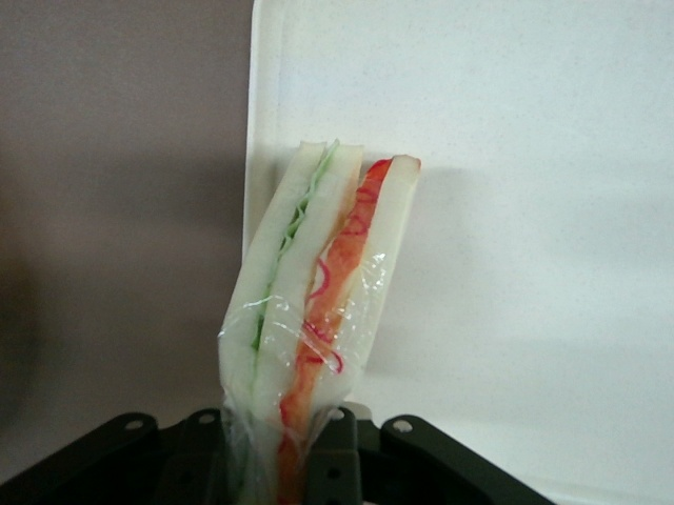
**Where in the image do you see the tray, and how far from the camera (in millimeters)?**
(x=527, y=158), 185 millimetres

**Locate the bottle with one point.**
Not in the image.

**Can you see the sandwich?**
Yep.

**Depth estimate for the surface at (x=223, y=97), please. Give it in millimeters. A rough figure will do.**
196 millimetres.

